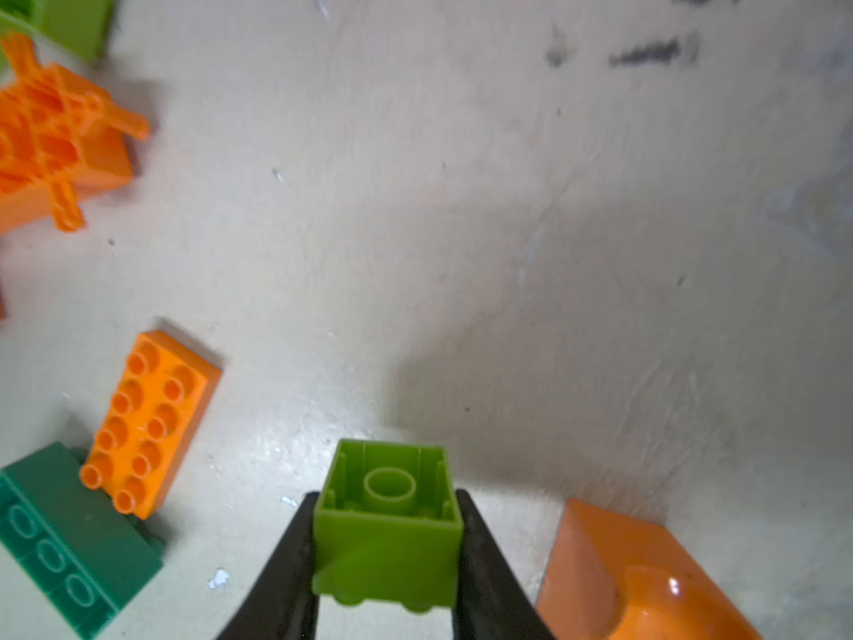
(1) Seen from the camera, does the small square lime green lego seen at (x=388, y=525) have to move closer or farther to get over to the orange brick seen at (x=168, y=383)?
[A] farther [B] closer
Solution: A
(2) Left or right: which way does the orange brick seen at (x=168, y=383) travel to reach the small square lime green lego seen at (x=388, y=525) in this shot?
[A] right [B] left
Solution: A
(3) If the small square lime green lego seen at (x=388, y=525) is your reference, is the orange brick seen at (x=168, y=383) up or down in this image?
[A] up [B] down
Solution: A
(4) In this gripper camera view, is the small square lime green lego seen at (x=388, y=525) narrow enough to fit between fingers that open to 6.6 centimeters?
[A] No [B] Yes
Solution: B
